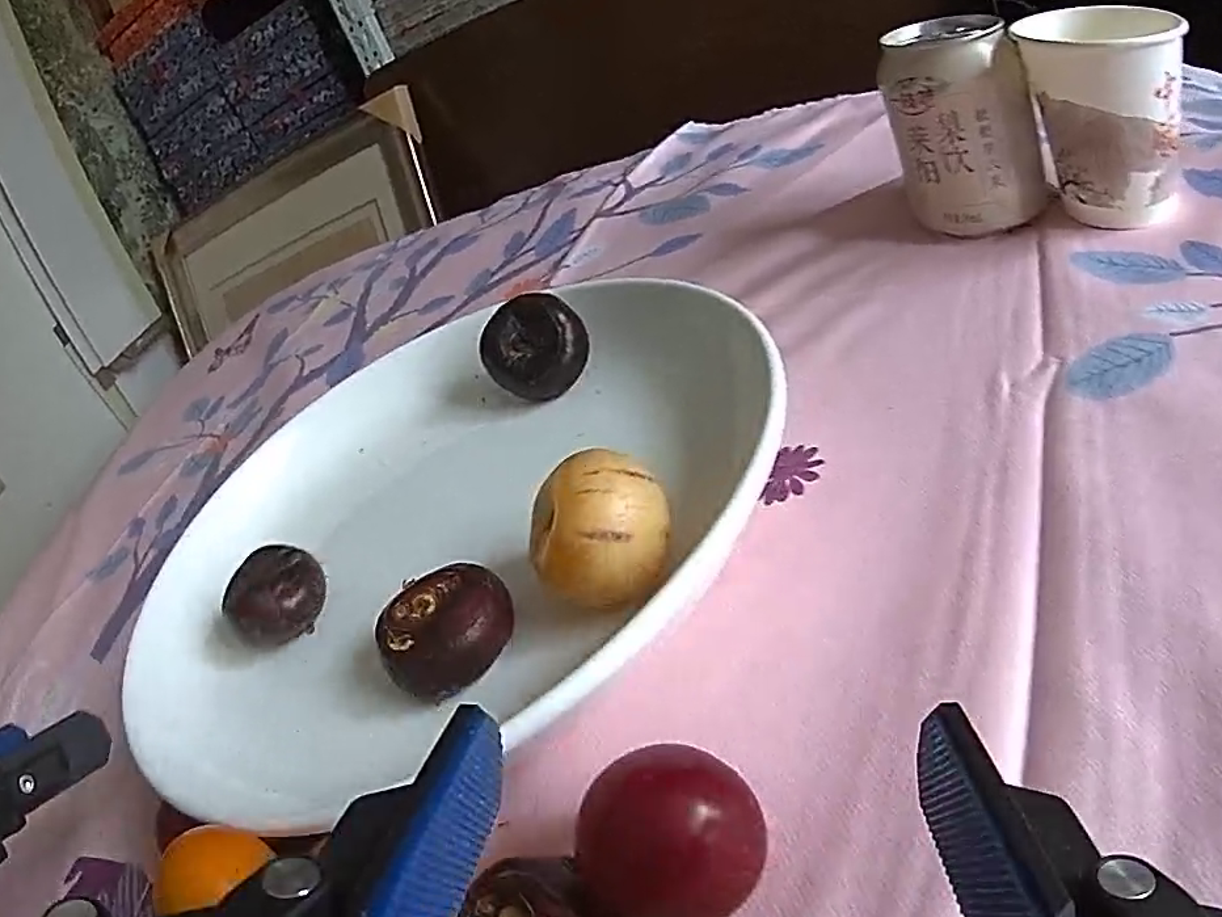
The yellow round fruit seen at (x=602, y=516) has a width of 0.037m.
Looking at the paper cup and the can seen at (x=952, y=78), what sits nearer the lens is the paper cup.
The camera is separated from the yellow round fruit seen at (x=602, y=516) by 0.203m.
